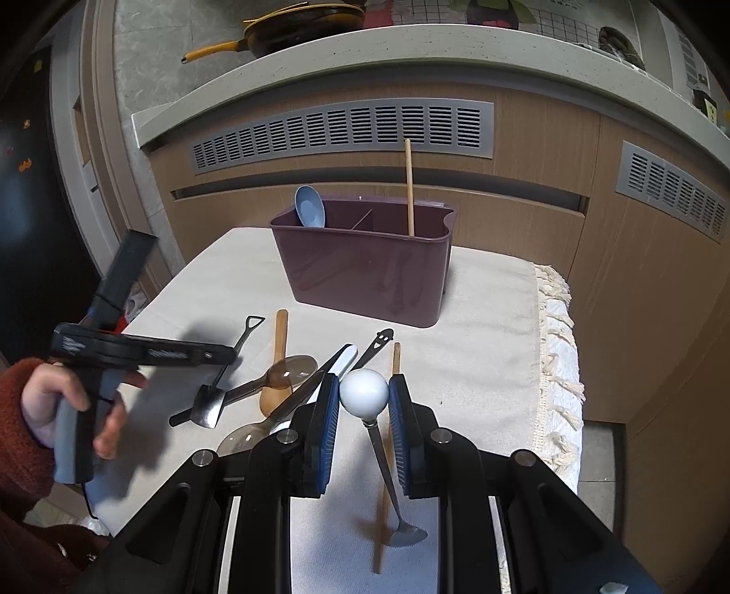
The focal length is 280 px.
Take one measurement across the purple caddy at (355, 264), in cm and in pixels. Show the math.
True size ≈ 13.2 cm
Edge pixels: (346, 312), (369, 197)
Size in pixels = √((369 − 346)² + (312 − 197)²) = 117 px
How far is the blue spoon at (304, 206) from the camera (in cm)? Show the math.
True size ≈ 3.5 cm
Edge pixels: (294, 206), (324, 206)
Size in pixels = 324 − 294 = 30 px
Distance = focal length × true size ÷ size in pixels = 280 × 3.5 ÷ 30 = 32.7 cm
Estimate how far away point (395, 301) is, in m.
0.278
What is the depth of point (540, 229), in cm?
33.4
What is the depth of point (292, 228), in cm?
26.3
